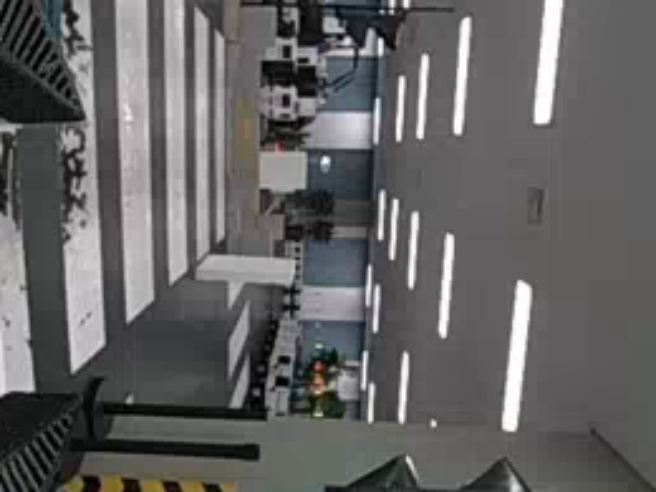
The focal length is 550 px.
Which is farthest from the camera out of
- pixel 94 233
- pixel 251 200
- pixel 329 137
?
pixel 329 137

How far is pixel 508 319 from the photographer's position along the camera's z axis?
15.069 ft

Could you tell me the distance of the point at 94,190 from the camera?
8.621 ft

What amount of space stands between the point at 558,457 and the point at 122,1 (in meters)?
3.355

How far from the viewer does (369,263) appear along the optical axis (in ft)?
45.089

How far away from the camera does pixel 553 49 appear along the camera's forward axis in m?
3.914

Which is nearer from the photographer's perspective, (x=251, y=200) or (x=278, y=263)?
(x=278, y=263)

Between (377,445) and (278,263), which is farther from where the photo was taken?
(278,263)

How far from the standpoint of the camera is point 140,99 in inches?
129.04

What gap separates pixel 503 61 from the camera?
16.411 ft

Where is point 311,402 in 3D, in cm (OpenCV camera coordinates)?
(-34.0, 307.3, 1068.1)

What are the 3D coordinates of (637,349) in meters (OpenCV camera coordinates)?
(1.505, 0.510, 2.813)

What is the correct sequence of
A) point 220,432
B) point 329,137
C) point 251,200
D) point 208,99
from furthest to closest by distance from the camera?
point 329,137, point 251,200, point 208,99, point 220,432

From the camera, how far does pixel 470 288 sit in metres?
5.724

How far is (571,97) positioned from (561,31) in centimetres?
51.7

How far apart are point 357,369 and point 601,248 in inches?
422.76

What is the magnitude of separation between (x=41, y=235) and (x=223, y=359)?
462.4 cm

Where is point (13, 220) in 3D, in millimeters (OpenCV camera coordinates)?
(-1158, -94, 1912)

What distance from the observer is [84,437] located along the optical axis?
2.392 meters

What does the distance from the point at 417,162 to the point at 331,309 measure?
5935 mm

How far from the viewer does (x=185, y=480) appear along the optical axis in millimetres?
2506

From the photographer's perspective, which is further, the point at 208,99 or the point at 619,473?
the point at 208,99

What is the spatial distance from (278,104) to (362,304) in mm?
6336
